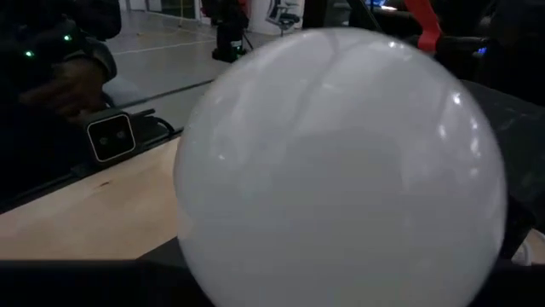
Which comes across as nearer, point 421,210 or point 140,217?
point 421,210

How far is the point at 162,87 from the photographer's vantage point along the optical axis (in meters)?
2.878

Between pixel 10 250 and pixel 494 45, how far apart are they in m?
0.331

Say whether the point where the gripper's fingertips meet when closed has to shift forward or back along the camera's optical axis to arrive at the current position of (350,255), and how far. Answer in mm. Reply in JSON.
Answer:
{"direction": "back", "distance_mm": 61}

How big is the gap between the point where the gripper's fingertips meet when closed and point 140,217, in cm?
18.9

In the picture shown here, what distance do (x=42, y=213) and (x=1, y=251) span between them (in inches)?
1.57

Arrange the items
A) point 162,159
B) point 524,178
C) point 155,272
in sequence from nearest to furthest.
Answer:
point 155,272 < point 524,178 < point 162,159

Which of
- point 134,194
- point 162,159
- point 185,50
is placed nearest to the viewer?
point 134,194

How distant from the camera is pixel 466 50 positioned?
0.454 ft

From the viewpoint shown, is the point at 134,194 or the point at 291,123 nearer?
the point at 291,123

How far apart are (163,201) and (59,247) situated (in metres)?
0.084

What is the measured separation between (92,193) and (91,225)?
0.047 metres

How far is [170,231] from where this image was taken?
9.12 inches

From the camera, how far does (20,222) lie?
0.230 m

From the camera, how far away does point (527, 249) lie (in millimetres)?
240

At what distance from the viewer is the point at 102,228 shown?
9.06 inches

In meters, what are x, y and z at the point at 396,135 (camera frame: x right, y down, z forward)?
(0.022, -0.004, 0.051)

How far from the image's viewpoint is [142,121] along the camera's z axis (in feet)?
1.096

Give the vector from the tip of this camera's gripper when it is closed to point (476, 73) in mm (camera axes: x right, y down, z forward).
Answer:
(88, -58, 24)

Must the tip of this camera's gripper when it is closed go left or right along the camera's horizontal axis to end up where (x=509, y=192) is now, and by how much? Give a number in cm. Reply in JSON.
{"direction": "right", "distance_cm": 6.2}

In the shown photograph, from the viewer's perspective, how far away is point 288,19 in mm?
4038

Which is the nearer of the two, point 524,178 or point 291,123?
point 291,123

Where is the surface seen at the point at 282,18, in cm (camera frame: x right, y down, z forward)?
(11.6, -199.5, 404.5)

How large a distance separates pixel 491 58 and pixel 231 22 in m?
0.696

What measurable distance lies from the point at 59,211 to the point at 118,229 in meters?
0.064

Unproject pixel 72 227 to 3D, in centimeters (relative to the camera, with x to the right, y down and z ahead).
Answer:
(-16.8, 6.0, 22.8)

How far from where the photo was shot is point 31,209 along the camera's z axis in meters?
0.243
